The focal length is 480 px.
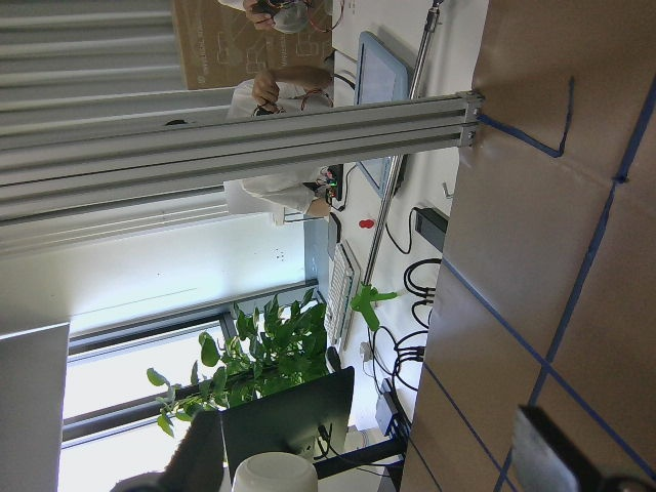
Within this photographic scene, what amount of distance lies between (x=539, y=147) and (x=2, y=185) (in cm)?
55.2

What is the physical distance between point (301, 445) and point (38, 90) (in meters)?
2.837

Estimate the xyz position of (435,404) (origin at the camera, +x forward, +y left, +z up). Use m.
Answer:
(0.896, -0.197, -0.298)

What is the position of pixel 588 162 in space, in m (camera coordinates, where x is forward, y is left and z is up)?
(0.472, -0.257, 0.083)

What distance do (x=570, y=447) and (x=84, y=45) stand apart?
340.3cm

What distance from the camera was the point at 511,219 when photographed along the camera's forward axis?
59.6cm

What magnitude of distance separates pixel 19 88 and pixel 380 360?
2861mm

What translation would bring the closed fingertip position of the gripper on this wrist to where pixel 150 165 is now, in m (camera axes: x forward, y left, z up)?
(0.326, 0.195, 0.140)

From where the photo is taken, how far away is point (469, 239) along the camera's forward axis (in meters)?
0.686

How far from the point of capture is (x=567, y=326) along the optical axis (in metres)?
0.544

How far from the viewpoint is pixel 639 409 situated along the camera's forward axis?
0.473 meters

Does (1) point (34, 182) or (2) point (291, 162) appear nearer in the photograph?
(1) point (34, 182)

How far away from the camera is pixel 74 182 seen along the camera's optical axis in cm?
47.1

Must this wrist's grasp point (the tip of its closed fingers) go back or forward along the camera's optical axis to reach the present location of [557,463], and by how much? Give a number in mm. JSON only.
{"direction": "back", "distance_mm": 44}

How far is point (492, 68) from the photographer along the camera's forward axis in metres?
0.573

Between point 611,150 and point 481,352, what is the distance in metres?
0.370

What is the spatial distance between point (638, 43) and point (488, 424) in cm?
56.2

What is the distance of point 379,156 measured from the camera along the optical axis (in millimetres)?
582

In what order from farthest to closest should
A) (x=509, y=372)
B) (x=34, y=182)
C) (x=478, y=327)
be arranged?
(x=478, y=327), (x=509, y=372), (x=34, y=182)

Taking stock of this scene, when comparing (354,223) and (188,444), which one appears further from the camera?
(354,223)

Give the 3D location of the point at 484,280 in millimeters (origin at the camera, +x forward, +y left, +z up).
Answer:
(674, -218, -49)

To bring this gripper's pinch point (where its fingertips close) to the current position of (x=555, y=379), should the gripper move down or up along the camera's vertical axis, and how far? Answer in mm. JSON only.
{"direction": "down", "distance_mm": 105}

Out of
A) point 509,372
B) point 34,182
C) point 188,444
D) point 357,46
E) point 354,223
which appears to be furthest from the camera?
point 354,223

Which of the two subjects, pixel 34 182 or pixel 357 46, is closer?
pixel 34 182

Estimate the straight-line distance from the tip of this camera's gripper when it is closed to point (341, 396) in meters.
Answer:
1.035

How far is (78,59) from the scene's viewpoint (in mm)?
2914

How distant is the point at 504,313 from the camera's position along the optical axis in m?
0.646
